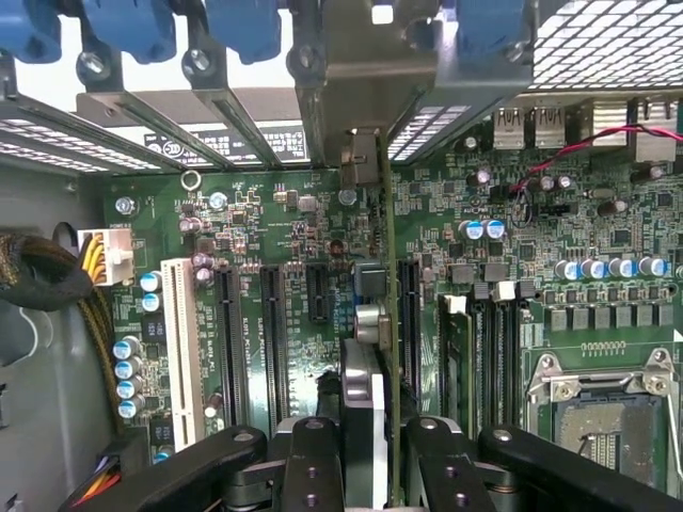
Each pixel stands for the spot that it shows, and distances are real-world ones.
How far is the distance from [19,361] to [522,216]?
0.210 meters

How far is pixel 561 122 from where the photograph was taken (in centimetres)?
17.6

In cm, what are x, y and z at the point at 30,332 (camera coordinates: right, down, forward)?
(-10.9, 2.5, 14.6)

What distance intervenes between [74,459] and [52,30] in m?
0.166

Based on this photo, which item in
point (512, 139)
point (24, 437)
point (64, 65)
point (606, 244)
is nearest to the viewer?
point (64, 65)

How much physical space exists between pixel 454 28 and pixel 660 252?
7.12 inches

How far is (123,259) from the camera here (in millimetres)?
178

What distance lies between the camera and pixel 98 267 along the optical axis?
0.163 meters

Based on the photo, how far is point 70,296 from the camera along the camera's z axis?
142mm

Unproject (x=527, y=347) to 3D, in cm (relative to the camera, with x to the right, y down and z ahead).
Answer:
(8.9, 4.1, 19.9)

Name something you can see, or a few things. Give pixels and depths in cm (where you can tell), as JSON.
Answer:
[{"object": "gpu", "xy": [363, 411]}, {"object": "motherboard", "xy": [268, 245], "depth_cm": 19.2}]

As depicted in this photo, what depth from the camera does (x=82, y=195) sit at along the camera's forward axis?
182 mm

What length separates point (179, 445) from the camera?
0.603ft

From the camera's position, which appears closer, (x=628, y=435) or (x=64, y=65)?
(x=64, y=65)

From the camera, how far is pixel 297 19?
78 mm

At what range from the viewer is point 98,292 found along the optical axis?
18.3 centimetres

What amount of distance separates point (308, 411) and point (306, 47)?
16.2cm
